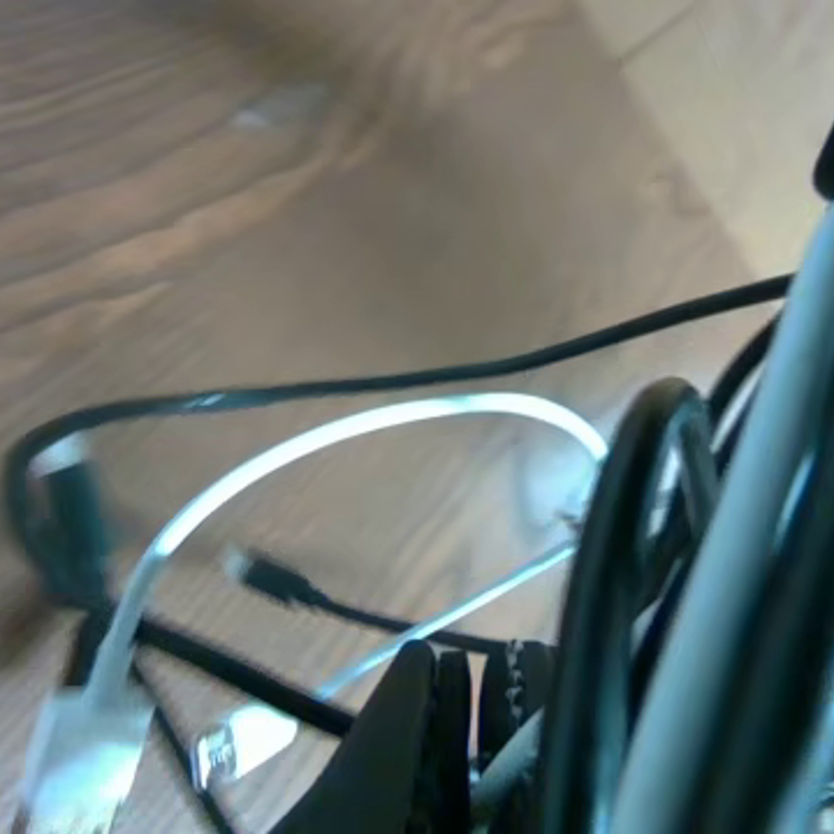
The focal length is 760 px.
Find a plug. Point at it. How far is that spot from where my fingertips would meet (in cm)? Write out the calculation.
Where the fingertips would meet: pixel (468, 684), depth ≈ 9.5 cm
Plug: pixel (116, 714), depth ≈ 22.0 cm
Forward = object depth - fingertip depth = 22.0 - 9.5 = 12.5 cm
Right of the fingertips ≈ -10.5 cm
Down from the fingertips ≈ 5.4 cm
Distance = sqrt(forward^2 + right^2 + down^2) = sqrt(12.5^2 + (-10.5)^2 + 5.4^2) = 17.2 cm
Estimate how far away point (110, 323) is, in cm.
28.7
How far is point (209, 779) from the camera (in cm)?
25.3
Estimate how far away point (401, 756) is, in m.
0.07
